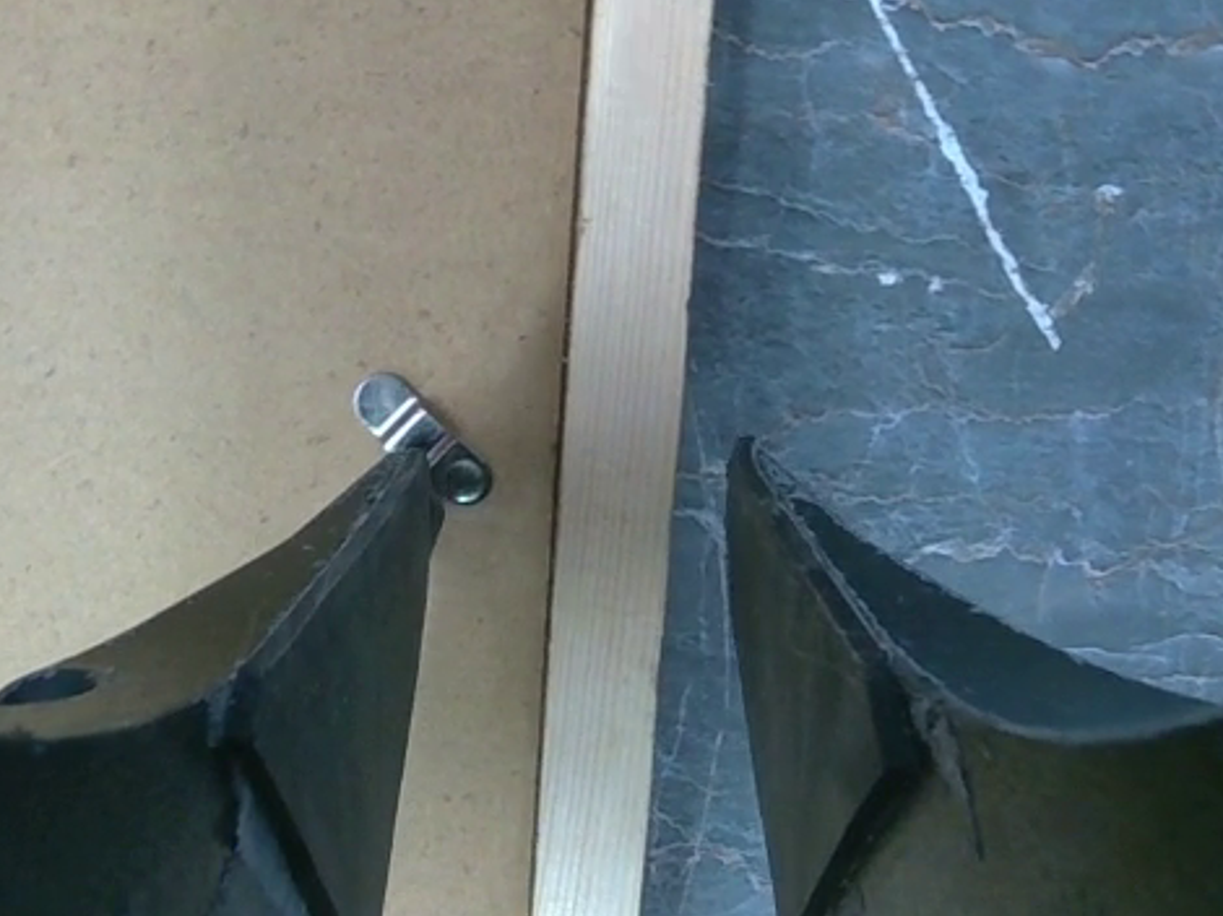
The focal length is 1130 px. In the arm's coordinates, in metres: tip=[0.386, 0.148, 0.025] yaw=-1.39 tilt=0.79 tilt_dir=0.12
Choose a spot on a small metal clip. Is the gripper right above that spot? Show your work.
Small metal clip: pixel (396, 415)
Spot straight below the gripper: (573, 466)
Error right in the image ~ -0.024 m
Error up in the image ~ 0.006 m
Image right, in the arm's axes = (cos(yaw), sin(yaw)) = (cos(-1.39), sin(-1.39)) = (0.180, -0.984)
Image up, in the arm's axes = (-sin(yaw), cos(yaw)) = (0.984, 0.180)
Move = error right * image right + error up * image up = -0.024 * (0.180, -0.984) + 0.006 * (0.984, 0.180) = (0.002, 0.025) m
Goal = tip + move = (0.386, 0.148) + (0.002, 0.025) = (0.388, 0.173) m
Distance to move = sqrt(0.002**2 + 0.025**2) = 0.025 m
Lined up (within 0.02 m)? 0.025 >= 0.02, so no
